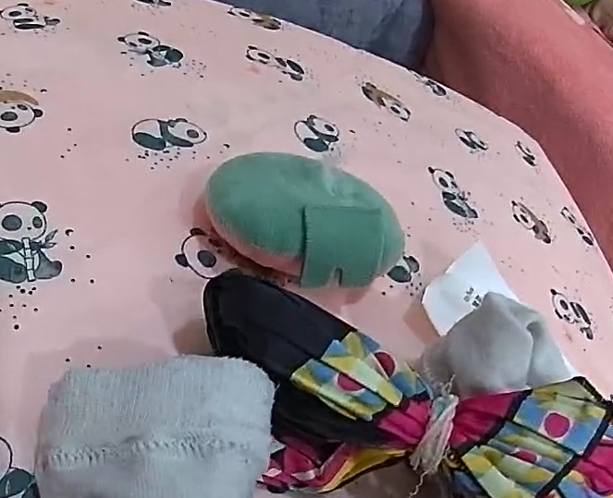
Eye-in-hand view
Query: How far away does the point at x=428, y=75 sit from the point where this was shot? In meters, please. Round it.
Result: Looks like 0.74 metres.
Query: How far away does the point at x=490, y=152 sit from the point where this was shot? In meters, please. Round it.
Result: Looks like 0.39 metres.
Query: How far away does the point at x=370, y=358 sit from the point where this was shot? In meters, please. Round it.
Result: Looks like 0.15 metres.
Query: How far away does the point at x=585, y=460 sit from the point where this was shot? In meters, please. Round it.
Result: Looks like 0.14 metres.
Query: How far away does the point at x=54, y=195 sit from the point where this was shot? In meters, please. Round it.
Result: Looks like 0.19 metres.
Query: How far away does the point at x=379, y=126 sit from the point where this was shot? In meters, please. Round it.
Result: Looks like 0.32 metres.
